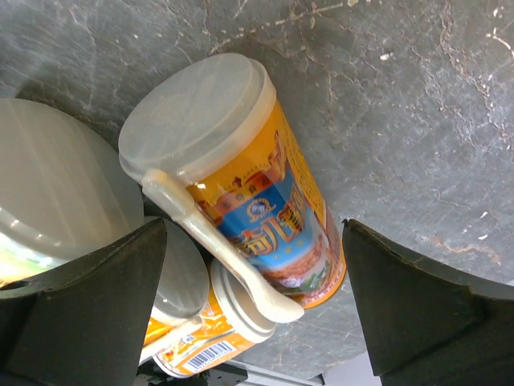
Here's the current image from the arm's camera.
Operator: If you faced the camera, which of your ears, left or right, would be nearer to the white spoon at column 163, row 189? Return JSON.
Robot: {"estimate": "right"}
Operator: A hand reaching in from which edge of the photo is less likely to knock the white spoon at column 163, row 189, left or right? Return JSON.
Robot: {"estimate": "right"}
